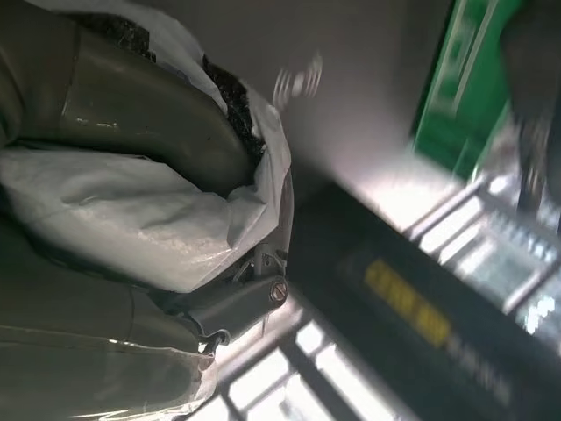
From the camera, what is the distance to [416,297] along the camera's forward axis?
40.5 cm

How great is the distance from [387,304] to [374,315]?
0.061 feet

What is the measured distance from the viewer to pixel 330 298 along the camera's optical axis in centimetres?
40.0

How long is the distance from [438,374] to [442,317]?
0.06 meters

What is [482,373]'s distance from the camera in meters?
0.36

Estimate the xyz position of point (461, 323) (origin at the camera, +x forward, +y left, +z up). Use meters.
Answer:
(0.391, -0.182, -0.114)

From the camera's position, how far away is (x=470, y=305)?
0.40 m

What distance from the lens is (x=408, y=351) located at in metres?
0.37

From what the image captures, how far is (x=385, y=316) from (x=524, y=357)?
132mm

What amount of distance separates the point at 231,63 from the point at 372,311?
0.28 meters

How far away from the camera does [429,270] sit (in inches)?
16.73

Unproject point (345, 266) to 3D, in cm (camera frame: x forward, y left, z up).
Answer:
(42.4, -7.1, -6.2)

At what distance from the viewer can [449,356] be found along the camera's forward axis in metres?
0.37

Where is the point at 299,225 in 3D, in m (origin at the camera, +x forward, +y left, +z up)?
(0.457, -0.022, -0.018)

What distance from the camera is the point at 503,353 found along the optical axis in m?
0.38

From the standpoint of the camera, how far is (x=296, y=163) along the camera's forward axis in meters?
0.46
